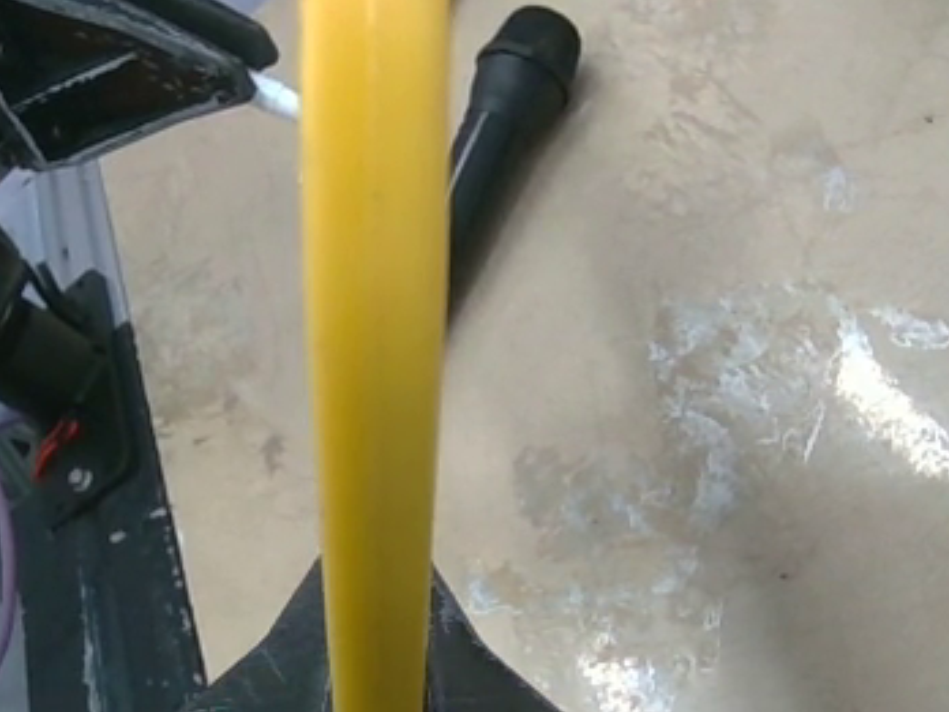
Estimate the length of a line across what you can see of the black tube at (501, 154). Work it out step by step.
True size ≈ 14.3 cm
Edge pixels: (462, 295), (542, 8)
Apparent size = √((542 - 462)² + (295 - 8)²) = 298 px
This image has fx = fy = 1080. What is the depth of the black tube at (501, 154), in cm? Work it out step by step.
Depth = focal length · true size / apparent size = 1080 · 14.3 / 298 = 51.8 cm
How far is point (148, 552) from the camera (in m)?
0.56
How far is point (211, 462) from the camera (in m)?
0.57
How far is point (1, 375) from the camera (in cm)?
61.5
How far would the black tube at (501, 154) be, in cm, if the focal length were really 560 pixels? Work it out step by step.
Depth = focal length · true size / apparent size = 560 · 14.3 / 298 = 26.9 cm
